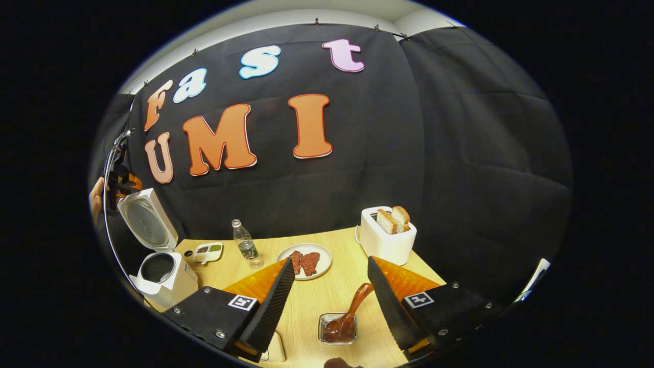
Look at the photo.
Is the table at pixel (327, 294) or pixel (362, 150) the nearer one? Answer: the table at pixel (327, 294)
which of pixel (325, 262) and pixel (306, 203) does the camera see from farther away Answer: pixel (306, 203)
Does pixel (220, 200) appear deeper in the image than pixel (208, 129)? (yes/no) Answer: yes
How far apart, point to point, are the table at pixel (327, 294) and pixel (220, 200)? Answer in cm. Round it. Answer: 62 centimeters
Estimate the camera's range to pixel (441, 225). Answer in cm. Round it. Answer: 65 centimeters
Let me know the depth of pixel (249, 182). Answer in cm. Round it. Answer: 64 centimeters
